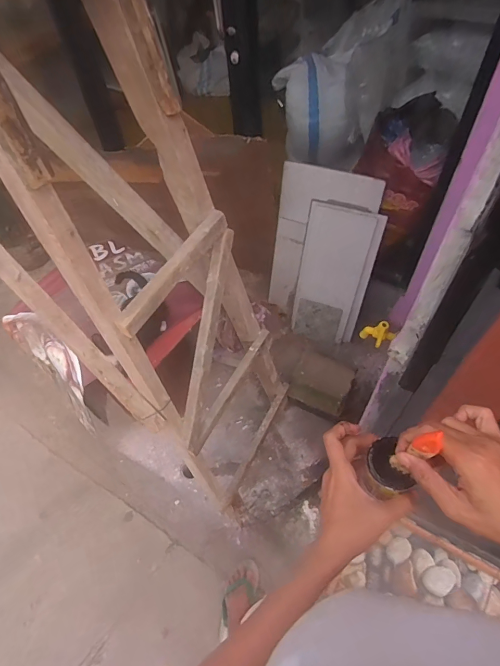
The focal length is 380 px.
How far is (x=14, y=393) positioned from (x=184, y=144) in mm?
1626

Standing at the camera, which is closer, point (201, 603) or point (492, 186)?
point (492, 186)

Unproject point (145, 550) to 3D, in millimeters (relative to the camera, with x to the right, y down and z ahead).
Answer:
(-383, 794, 1346)

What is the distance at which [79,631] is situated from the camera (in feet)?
4.034

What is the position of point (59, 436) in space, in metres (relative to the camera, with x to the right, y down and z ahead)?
(-0.841, 0.457, 1.648)

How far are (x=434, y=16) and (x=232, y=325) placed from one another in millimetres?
1539

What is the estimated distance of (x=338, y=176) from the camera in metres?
1.479

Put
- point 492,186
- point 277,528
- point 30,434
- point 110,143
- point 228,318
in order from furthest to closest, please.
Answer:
1. point 110,143
2. point 30,434
3. point 277,528
4. point 228,318
5. point 492,186

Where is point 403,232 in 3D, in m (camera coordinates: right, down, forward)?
(0.614, -0.399, 1.544)

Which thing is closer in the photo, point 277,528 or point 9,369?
point 277,528

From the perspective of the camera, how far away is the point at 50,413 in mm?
1711

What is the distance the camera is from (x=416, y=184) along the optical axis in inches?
55.99

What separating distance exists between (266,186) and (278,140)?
2.708 ft

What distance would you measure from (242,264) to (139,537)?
127.7 cm

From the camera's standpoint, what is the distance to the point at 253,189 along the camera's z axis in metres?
1.557

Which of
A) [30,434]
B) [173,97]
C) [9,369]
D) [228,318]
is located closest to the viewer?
[173,97]

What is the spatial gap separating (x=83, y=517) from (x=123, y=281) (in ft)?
3.058

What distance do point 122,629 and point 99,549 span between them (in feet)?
0.905

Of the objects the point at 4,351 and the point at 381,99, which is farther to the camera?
the point at 4,351

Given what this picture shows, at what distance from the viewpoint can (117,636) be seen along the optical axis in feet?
3.951

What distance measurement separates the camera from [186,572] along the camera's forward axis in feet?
4.244

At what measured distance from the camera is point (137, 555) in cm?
134.4

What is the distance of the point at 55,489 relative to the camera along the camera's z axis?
151.4 centimetres
